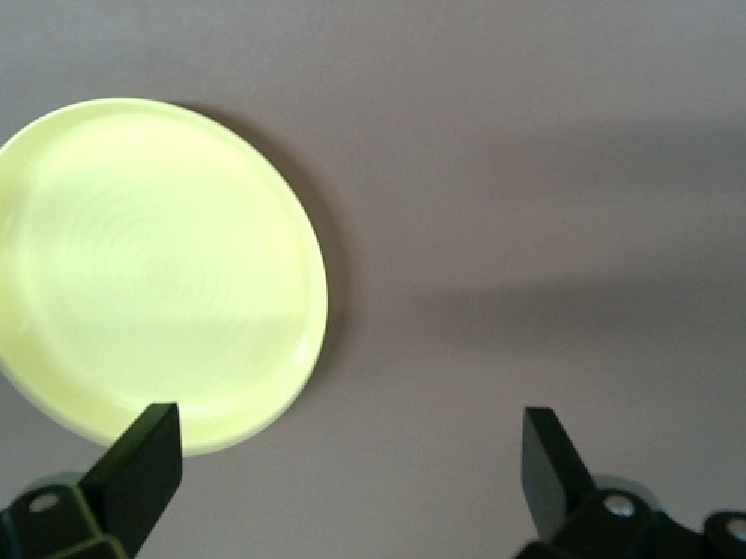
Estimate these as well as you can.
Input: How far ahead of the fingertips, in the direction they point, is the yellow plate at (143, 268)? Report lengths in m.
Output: Around 0.140m.
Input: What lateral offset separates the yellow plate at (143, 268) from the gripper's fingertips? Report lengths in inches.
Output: 4.7in to the left.
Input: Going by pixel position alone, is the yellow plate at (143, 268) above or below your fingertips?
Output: Above.
